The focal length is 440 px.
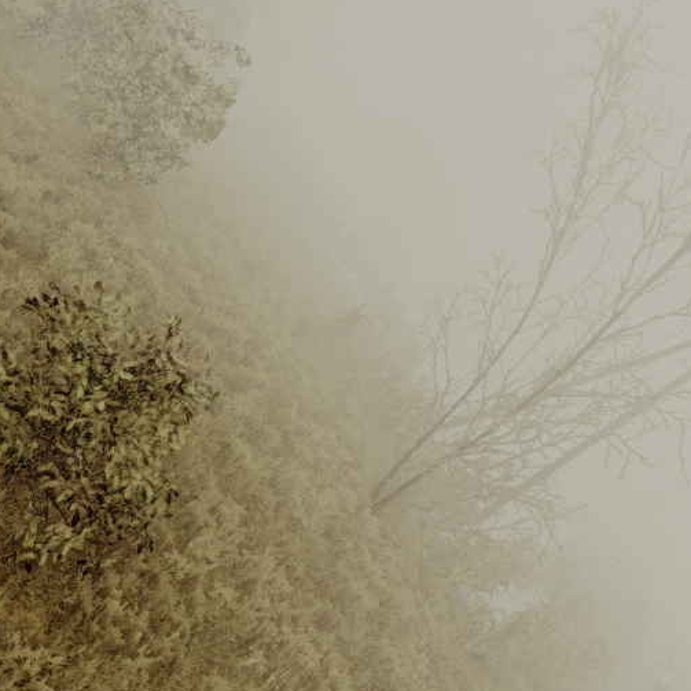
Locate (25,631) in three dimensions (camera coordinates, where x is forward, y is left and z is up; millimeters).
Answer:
(3831, 2852, -2543)

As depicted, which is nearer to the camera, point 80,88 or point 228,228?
point 80,88

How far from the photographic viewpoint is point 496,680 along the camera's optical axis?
1001 cm

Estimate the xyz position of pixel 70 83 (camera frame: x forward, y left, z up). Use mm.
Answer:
(11104, 7038, 6710)

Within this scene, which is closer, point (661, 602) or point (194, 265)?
point (194, 265)

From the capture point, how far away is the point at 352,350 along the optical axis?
1560 cm

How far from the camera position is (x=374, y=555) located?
9.12 metres

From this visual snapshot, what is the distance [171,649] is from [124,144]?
892 cm

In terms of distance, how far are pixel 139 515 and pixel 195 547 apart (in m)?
1.57

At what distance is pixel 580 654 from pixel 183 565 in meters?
11.0

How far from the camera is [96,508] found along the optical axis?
3823 millimetres

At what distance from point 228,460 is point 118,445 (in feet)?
11.9

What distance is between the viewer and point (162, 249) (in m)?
9.73

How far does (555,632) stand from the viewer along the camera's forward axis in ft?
35.3

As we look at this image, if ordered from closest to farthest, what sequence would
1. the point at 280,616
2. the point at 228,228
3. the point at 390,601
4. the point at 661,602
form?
the point at 280,616, the point at 390,601, the point at 228,228, the point at 661,602

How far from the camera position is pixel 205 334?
9080 millimetres

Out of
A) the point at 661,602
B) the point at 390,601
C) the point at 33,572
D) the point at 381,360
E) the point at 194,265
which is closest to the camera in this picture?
the point at 33,572

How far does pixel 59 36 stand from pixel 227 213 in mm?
6537

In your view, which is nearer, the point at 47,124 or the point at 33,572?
the point at 33,572
